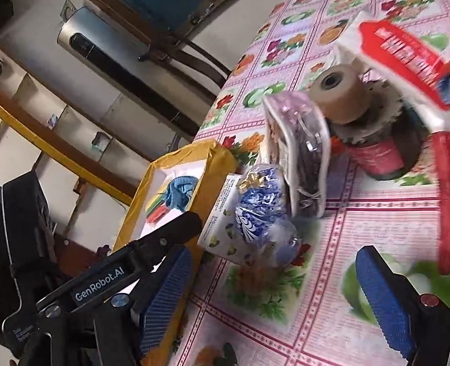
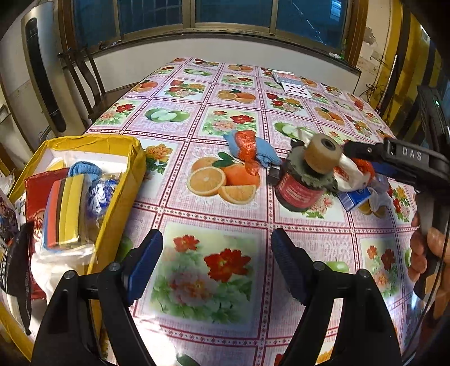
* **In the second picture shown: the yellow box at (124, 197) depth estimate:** 15.4 centimetres.
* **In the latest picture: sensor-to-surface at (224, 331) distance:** 11.1 centimetres.
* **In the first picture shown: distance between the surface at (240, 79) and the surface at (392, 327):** 48.6 centimetres.
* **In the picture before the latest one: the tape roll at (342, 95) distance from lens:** 12.3 centimetres.
